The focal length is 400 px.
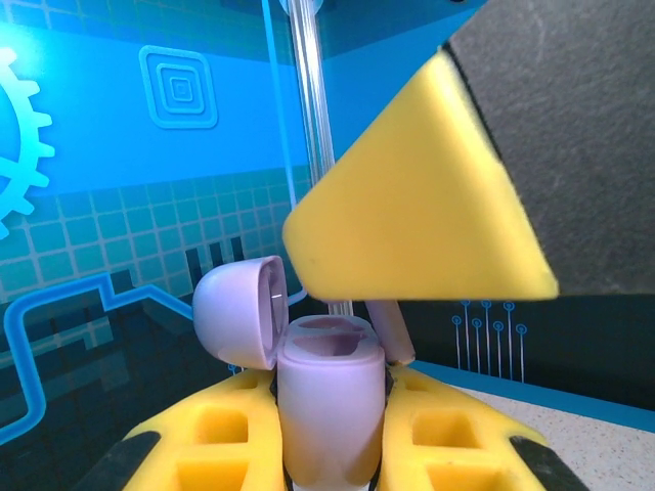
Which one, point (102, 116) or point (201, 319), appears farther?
point (102, 116)

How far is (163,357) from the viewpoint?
1.901ft

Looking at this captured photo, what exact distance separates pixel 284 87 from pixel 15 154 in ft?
1.50

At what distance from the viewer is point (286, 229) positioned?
68 mm

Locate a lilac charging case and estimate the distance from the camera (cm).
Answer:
[330, 410], 6.5 cm

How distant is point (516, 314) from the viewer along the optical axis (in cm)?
65.4

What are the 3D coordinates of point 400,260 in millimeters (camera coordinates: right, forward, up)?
(10, 57, -2)

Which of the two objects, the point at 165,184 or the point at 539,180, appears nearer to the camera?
the point at 539,180

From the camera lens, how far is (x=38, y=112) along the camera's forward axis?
18.12 inches

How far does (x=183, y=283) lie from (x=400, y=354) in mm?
580

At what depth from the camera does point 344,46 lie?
0.74 meters

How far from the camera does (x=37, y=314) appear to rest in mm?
460

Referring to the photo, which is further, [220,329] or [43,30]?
[43,30]

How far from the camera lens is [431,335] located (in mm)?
766

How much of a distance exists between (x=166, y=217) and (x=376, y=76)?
17.22 inches

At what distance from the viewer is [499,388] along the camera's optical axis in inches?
25.94

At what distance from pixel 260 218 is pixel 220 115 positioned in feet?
0.61

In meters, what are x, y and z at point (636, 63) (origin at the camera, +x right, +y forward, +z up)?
(0.038, 0.048, 0.022)
